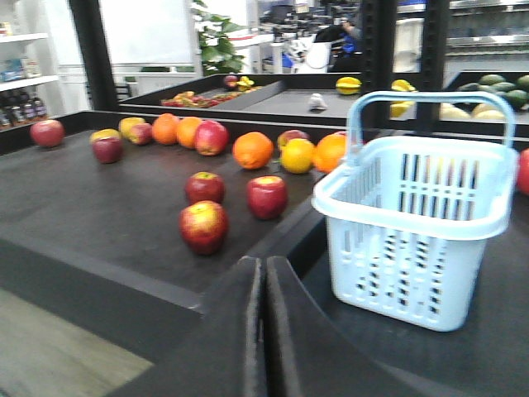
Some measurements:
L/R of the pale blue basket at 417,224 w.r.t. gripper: Right.
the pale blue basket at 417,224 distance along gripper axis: 0.26 m.
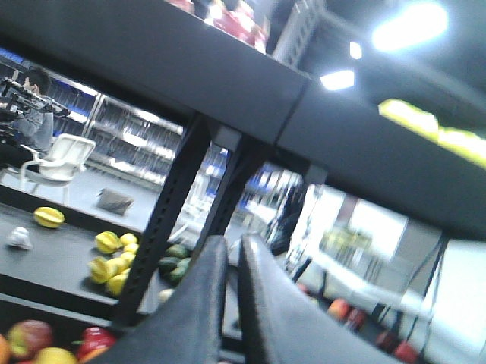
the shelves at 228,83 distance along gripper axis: 0.39 m.
